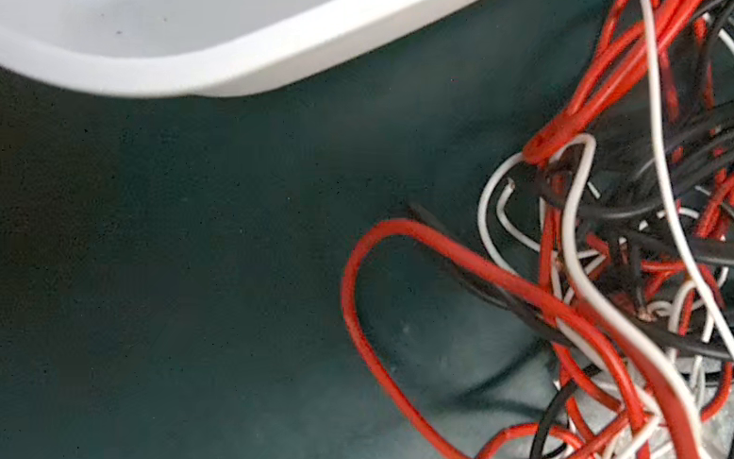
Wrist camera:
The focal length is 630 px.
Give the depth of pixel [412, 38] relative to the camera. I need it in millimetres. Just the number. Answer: 187
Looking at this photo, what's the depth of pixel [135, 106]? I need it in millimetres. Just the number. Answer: 193
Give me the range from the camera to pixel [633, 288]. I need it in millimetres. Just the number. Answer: 149
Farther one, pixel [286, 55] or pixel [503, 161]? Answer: pixel [503, 161]
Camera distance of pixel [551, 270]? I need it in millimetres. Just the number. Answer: 158
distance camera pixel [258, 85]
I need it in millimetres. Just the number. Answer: 169
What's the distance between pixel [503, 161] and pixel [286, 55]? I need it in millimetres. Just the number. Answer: 82
